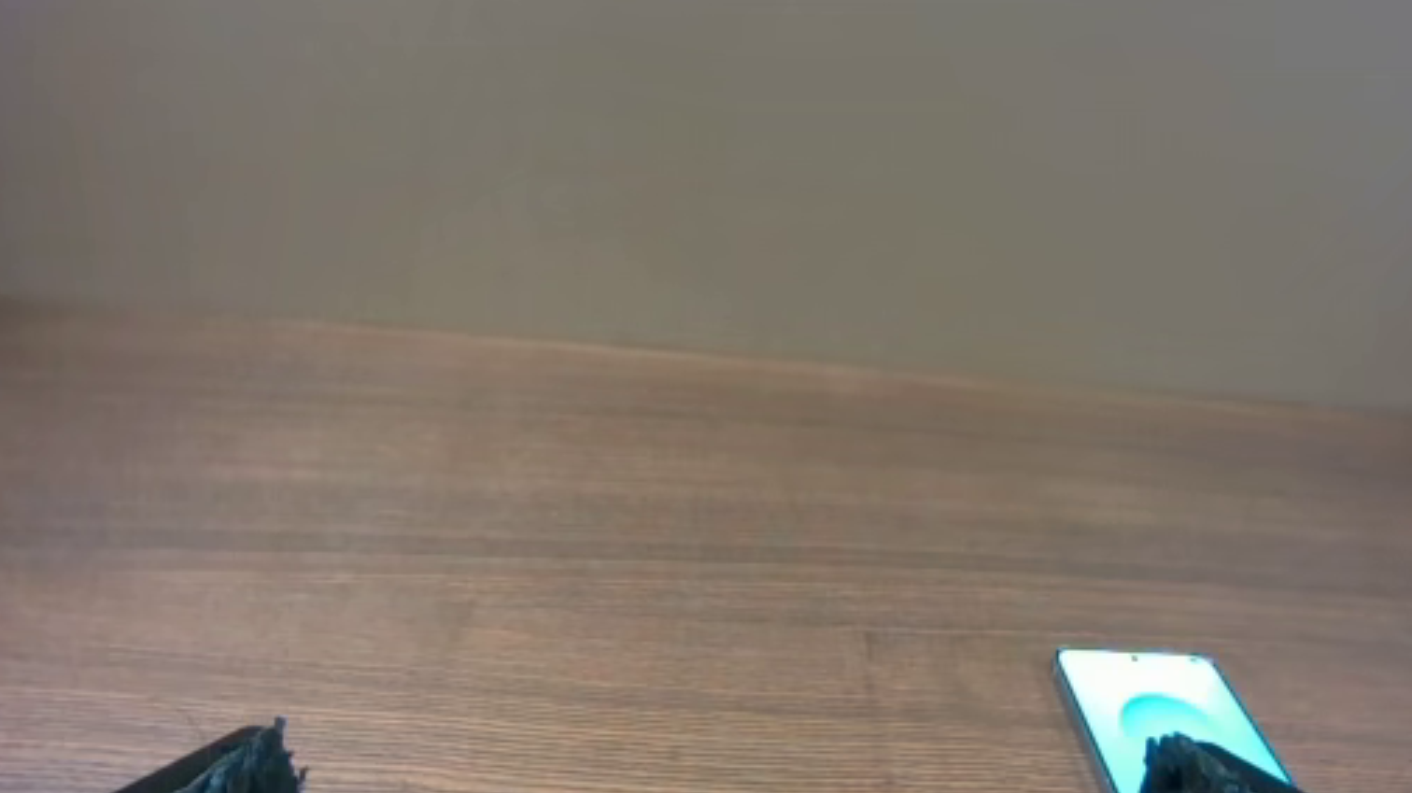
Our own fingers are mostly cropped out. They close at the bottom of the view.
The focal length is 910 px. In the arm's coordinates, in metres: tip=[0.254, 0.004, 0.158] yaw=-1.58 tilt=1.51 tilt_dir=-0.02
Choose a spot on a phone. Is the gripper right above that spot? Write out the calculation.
Phone: pixel (1138, 696)
Spot straight below the gripper: below the image
Gap right in the image ≈ 0.176 m
Gap up in the image ≈ 0.200 m
Image right, in the arm's axes = (cos(yaw), sin(yaw)) = (cos(-1.58), sin(-1.58)) = (-0.009, -1.000)
Image up, in the arm's axes = (-sin(yaw), cos(yaw)) = (1.000, -0.009)
Move = gap right × image right + gap up × image up = 0.176 × (-0.009, -1.000) + 0.200 × (1.000, -0.009) = (0.198, -0.178) m
Target = tip + move = (0.254, 0.004) + (0.198, -0.178) = (0.452, -0.174) m
Distance to move = √(0.198² + (-0.178)²) = 0.266 m
Lined up (within 0.02 m)? 0.266 ≥ 0.02, so no
